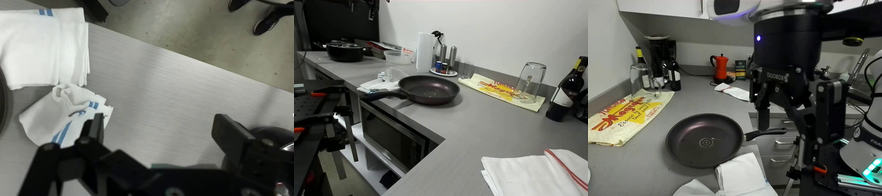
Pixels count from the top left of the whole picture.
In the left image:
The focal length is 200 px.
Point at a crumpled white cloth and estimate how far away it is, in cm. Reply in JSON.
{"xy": [49, 117], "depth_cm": 46.8}
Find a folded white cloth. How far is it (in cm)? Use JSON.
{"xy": [30, 51], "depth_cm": 40.6}
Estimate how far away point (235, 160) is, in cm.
13.3
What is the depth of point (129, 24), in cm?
137.4
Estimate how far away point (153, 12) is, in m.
1.389
